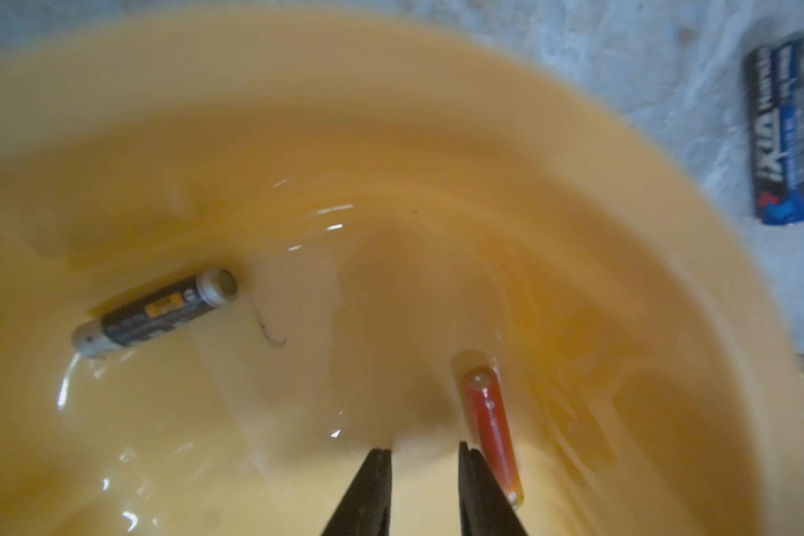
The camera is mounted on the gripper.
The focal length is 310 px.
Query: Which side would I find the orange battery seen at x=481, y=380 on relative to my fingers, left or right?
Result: Right
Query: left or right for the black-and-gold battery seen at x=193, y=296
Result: Left
